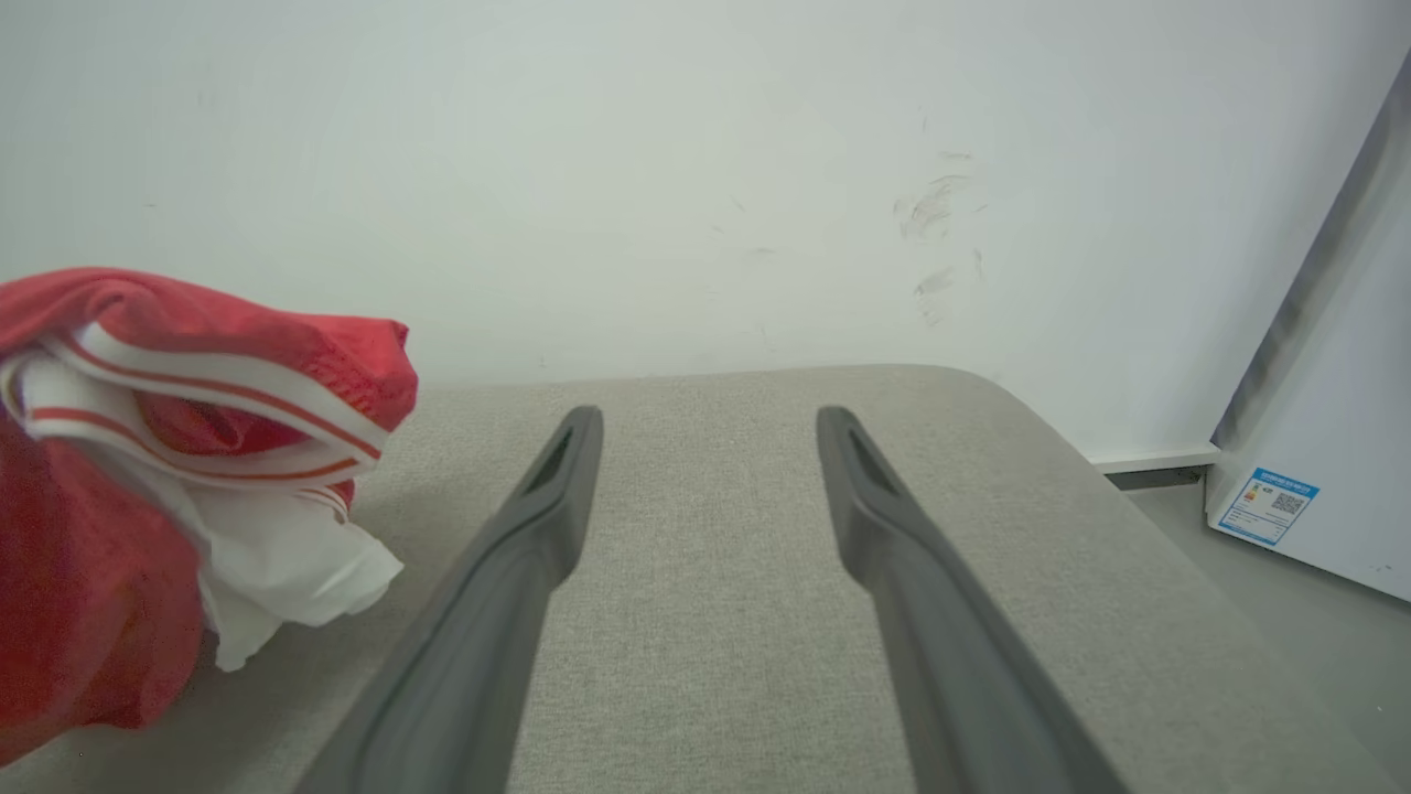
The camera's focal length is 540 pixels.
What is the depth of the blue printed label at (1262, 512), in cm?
71.8
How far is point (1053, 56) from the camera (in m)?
0.532
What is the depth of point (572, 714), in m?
0.230
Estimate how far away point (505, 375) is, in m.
0.664
